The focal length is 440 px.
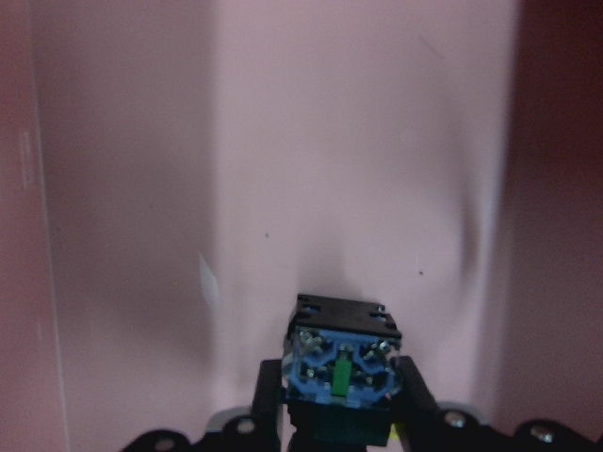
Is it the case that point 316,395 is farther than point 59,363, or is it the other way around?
point 59,363

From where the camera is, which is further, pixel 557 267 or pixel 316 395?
pixel 557 267

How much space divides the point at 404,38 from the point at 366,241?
0.068 m

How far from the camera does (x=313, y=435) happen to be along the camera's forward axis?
13.3 centimetres

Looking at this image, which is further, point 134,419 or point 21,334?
point 134,419

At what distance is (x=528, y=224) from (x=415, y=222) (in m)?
0.040

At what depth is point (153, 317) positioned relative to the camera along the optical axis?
0.156 m

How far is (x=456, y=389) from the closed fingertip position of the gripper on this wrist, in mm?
47

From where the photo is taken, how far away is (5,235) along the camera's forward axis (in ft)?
0.439

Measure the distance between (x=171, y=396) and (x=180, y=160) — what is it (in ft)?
0.288

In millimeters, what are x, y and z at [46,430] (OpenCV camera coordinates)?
(-93, 74, 157)

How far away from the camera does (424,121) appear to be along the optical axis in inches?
5.74

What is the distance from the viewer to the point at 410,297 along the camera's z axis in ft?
0.521

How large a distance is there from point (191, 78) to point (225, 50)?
14mm

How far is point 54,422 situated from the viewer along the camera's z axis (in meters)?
0.160

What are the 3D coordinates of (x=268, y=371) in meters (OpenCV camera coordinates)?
(-0.012, 0.048, 0.147)

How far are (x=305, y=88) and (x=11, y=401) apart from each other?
13.8 centimetres

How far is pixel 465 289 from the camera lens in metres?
0.159

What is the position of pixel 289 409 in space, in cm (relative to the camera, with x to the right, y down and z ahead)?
(-0.4, 5.6, 13.4)

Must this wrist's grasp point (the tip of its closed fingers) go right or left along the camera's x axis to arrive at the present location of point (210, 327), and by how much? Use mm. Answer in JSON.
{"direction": "left", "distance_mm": 46}

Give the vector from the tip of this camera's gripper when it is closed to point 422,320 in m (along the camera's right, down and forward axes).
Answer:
(0.032, -0.024, 0.000)

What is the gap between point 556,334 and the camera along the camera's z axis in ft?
0.536

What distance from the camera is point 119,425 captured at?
0.164m
